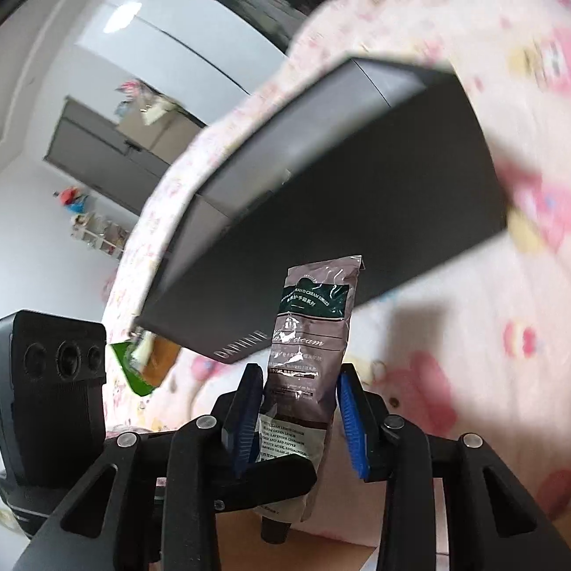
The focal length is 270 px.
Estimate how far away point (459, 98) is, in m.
0.082
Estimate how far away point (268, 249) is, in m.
0.156
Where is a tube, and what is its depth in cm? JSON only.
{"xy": [311, 334], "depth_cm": 11.6}
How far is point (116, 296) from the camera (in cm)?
74.7
